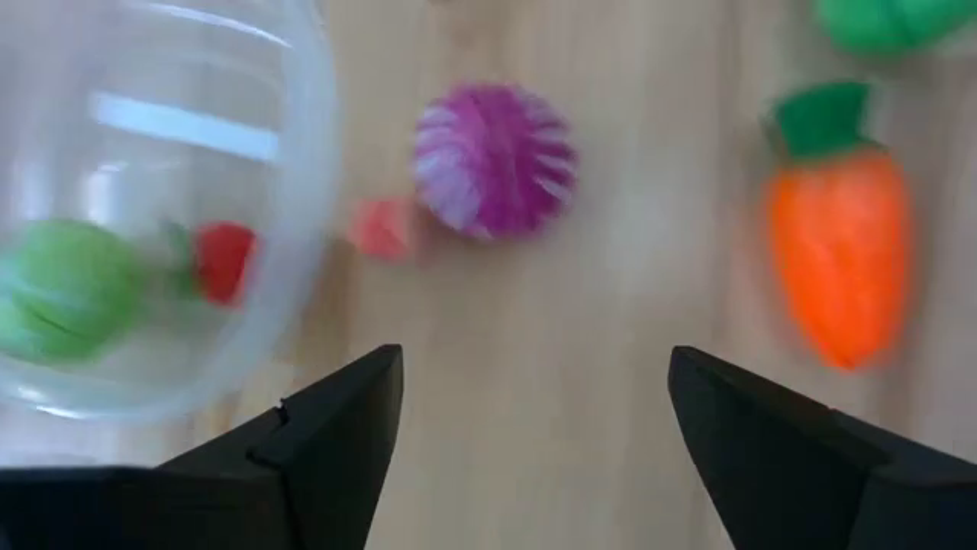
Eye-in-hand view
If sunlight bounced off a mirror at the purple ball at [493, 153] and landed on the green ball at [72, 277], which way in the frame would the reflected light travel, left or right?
left
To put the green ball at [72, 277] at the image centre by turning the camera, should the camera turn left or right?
left
